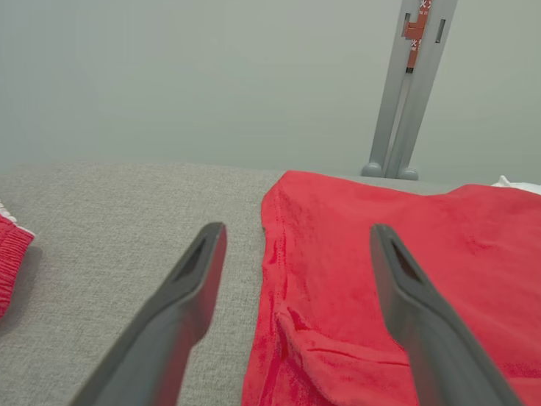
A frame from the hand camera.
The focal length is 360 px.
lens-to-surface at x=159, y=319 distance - 7 cm.
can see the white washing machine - False.
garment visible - True.
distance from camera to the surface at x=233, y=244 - 26 cm.
